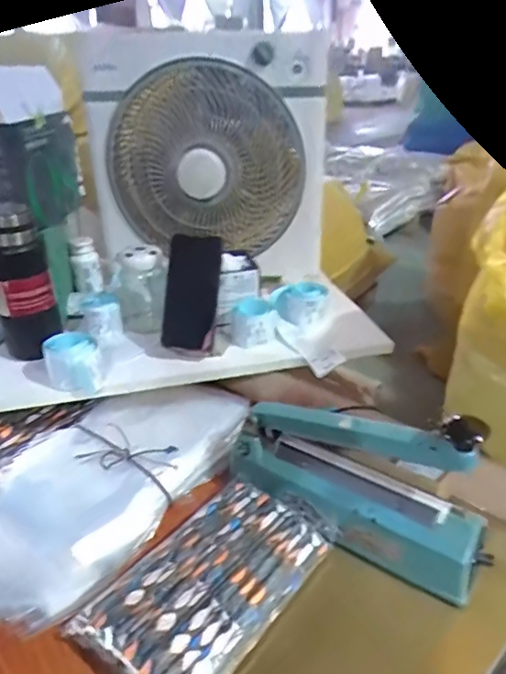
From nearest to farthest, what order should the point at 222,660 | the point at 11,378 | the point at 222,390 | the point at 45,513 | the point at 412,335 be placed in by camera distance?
the point at 222,660 < the point at 45,513 < the point at 11,378 < the point at 222,390 < the point at 412,335

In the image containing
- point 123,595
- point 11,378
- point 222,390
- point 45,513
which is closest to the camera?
point 123,595

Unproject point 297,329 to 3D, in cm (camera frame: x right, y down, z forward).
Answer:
(6.8, -1.2, 80.2)

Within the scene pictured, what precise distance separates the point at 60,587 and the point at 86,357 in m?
0.269

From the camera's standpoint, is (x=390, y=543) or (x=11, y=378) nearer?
(x=390, y=543)

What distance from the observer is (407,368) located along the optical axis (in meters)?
1.958

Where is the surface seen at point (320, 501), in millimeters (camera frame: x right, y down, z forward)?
(81, 198, 630)

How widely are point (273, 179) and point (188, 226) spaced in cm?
17.4

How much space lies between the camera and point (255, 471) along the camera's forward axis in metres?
0.664

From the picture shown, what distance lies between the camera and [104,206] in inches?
35.95

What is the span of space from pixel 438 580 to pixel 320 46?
719 millimetres

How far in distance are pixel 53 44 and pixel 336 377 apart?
0.991 meters

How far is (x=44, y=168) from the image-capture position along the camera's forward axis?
0.737 metres

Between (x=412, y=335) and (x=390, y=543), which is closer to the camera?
(x=390, y=543)

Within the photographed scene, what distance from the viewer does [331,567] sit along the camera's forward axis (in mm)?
579

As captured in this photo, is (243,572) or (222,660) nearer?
(222,660)

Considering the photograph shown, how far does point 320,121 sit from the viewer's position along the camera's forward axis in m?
0.818

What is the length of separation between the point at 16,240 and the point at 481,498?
67.5 cm

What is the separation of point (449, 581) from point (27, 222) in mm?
650

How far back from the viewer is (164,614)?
49.6cm

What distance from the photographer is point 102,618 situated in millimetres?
501

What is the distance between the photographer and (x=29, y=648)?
1.708 feet

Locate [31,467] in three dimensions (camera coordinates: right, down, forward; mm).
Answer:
(-274, 162, 648)
